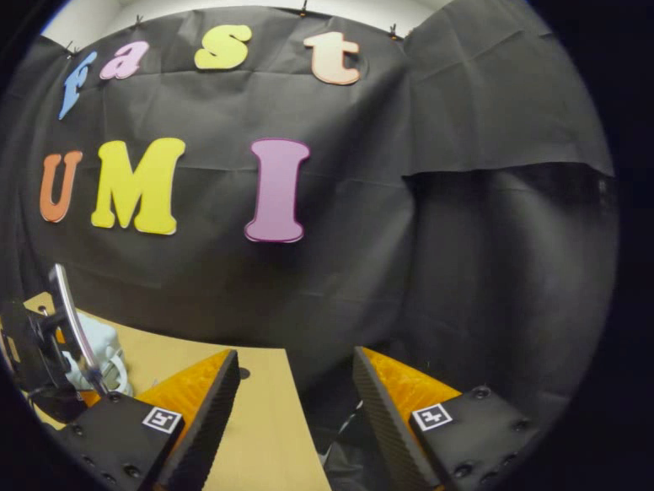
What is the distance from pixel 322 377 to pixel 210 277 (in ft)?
1.749

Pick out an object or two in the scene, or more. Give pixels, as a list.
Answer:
- suitcase [97, 350]

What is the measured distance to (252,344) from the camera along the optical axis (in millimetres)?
778

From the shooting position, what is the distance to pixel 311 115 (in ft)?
2.376

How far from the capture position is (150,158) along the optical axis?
64.2 cm

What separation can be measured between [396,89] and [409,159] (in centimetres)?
29.6

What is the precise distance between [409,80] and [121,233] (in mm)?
1114

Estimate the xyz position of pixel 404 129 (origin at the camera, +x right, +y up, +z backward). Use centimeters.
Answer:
(26.2, 42.9, -81.5)

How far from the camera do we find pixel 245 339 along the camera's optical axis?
77.1 centimetres

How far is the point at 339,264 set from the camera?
0.810 metres

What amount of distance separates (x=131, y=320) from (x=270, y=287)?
1.552ft

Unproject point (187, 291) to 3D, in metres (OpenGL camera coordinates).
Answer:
(-0.400, -0.149, -0.719)

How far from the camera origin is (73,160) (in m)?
0.531

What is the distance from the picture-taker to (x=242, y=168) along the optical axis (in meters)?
0.709

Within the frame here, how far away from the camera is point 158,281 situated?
695mm
